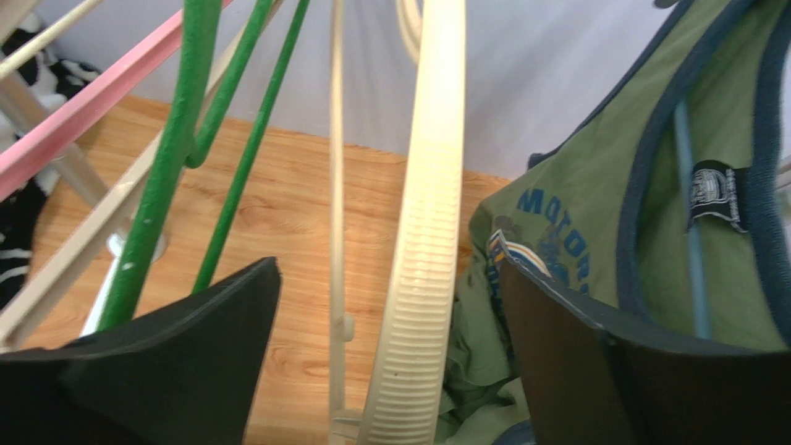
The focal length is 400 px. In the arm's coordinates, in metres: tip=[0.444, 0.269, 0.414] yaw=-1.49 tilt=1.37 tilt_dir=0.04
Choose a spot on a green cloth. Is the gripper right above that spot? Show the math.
Green cloth: pixel (547, 218)
Spot straight below the gripper: (329, 379)
Gap right in the picture ≈ 0.190 m
Gap up in the picture ≈ 0.127 m
Picture right, in the arm's axes = (cos(yaw), sin(yaw)) = (cos(-1.49), sin(-1.49)) = (0.081, -0.997)
Picture up, in the arm's axes = (-sin(yaw), cos(yaw)) = (0.997, 0.081)
Move = gap right × picture right + gap up × picture up = 0.190 × (0.081, -0.997) + 0.127 × (0.997, 0.081) = (0.142, -0.179) m
Goal = tip + move = (0.444, 0.269) + (0.142, -0.179) = (0.586, 0.090) m
Distance to move = √(0.142² + (-0.179)²) = 0.228 m
Lined up (within 0.02 m)? 0.228 ≥ 0.02, so no
